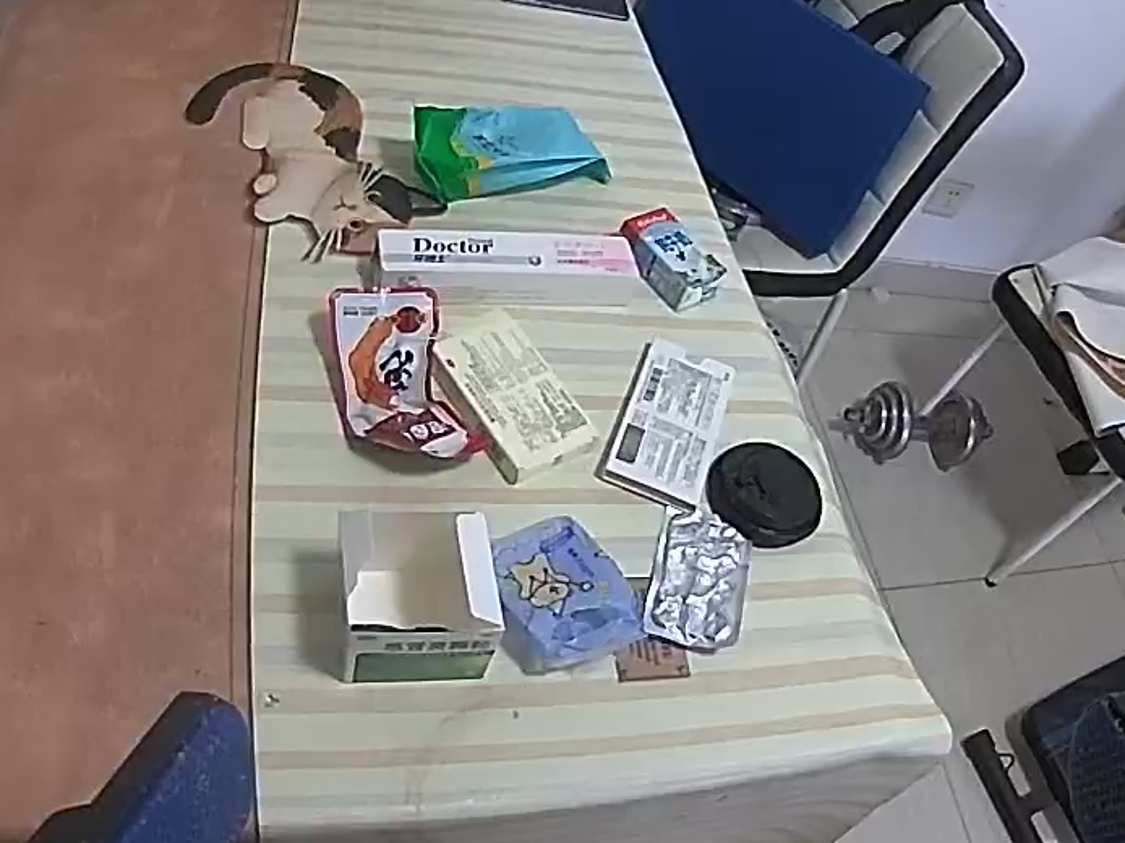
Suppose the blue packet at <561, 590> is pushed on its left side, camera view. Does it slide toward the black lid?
yes
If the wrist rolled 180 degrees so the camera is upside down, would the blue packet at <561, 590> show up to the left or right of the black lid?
right
